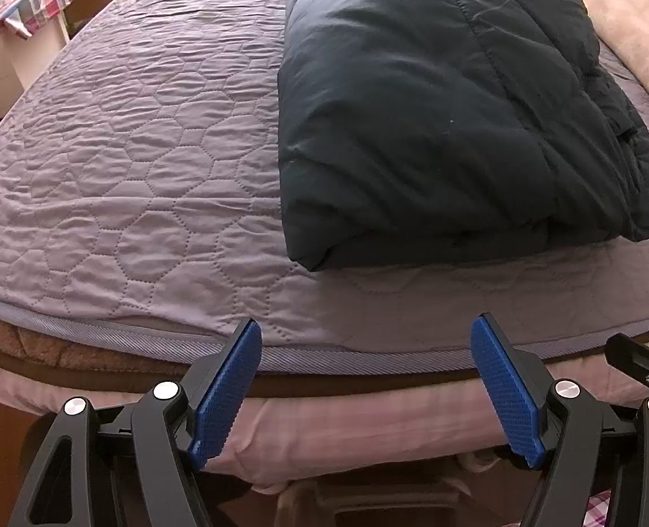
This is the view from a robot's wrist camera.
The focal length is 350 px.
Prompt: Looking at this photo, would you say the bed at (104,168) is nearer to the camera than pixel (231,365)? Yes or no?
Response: No.

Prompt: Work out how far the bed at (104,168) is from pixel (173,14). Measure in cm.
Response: 31.6 centimeters.

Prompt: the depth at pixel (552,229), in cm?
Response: 18.3 centimeters.

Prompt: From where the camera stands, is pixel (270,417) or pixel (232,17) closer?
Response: Pixel (270,417).

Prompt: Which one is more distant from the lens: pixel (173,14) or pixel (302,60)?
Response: Pixel (173,14).

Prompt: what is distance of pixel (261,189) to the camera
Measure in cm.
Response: 23.2 centimeters.

